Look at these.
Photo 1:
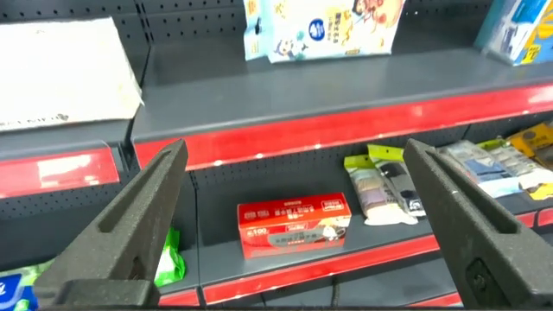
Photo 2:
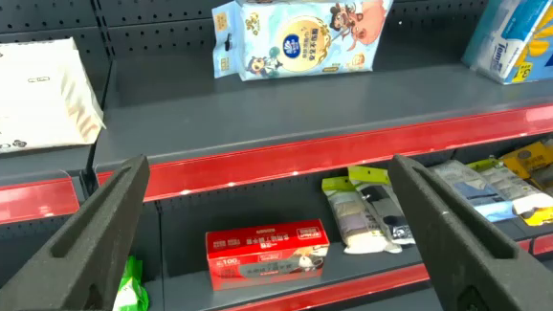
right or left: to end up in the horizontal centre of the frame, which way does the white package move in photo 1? right
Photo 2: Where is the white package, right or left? left
